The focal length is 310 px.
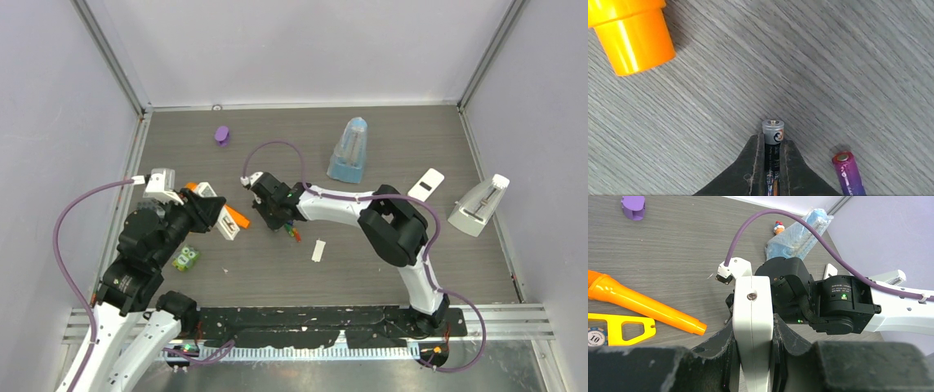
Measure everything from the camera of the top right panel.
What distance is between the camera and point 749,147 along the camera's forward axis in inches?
4.96

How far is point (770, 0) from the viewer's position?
0.13 metres

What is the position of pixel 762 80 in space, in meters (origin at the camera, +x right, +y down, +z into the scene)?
(0.001, -0.008, 0.143)

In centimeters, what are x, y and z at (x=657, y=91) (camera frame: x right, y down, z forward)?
(-4.8, -0.3, 15.0)

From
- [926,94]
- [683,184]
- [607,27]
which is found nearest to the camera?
[607,27]

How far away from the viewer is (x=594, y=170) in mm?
167

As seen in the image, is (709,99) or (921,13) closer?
(921,13)

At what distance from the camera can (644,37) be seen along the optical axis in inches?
4.66

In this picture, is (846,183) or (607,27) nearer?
(607,27)

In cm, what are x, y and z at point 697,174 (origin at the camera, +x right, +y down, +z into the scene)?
(-3.2, 3.9, 16.1)

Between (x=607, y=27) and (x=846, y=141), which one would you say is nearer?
(x=607, y=27)

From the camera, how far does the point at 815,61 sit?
0.14 metres

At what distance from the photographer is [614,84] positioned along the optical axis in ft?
0.50

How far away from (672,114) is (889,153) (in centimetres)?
10.6

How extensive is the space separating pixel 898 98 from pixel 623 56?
0.380 feet

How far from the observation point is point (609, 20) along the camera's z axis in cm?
11.4

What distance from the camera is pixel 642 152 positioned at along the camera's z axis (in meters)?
0.16

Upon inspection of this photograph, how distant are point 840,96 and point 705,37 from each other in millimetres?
66

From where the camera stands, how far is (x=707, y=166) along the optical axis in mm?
159

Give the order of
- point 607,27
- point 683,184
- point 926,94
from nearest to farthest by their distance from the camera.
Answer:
point 607,27
point 926,94
point 683,184

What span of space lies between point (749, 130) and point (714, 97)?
0.075 feet

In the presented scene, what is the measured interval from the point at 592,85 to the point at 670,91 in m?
0.04

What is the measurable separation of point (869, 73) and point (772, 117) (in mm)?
48
